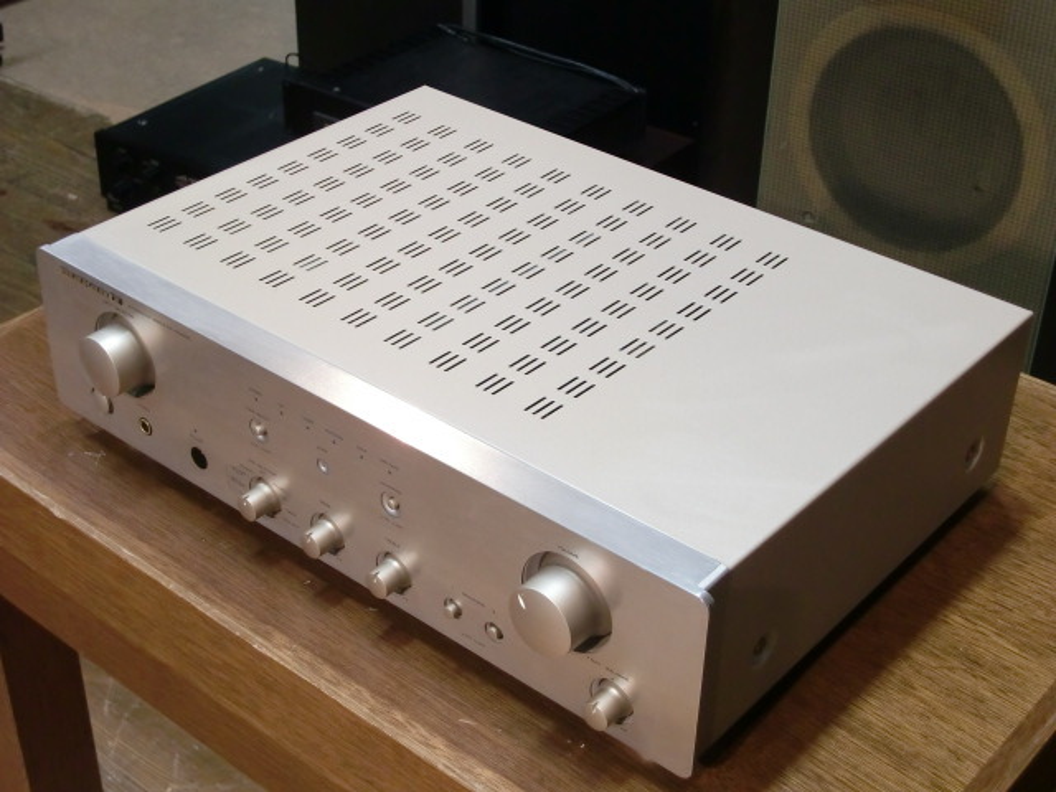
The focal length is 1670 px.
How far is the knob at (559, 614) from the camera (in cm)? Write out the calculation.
Opposite edges: (537, 568), (603, 637)
Actual size ≈ 4.3 cm
Size in pixels = √((603 - 537)² + (637 - 568)²) = 95 px
Distance from the camera = focal length × actual size / size in pixels = 1670 × 4.3 / 95 = 75.6 cm
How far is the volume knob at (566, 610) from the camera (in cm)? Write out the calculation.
Opposite edges: (537, 566), (602, 637)
Actual size ≈ 4.3 cm
Size in pixels = √((602 - 537)² + (637 - 566)²) = 96 px
Distance from the camera = focal length × actual size / size in pixels = 1670 × 4.3 / 96 = 74.8 cm
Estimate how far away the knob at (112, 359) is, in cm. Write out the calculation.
Opposite edges: (115, 322), (115, 396)
Actual size ≈ 4.0 cm
Size in pixels = 396 - 322 = 74 px
Distance from the camera = focal length × actual size / size in pixels = 1670 × 4.0 / 74 = 90.3 cm
